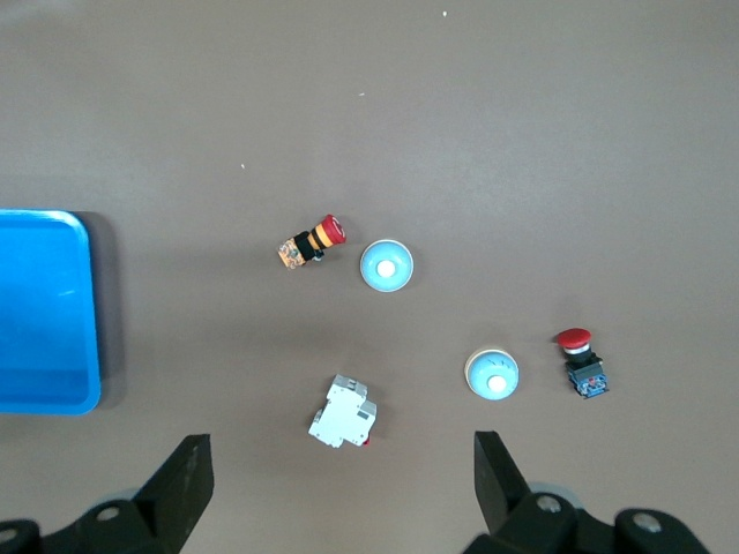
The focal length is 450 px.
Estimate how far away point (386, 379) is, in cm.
57.3
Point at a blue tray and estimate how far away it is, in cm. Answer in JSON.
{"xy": [50, 366], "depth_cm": 59.5}
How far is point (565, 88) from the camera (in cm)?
50.7
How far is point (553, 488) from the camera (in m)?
0.581
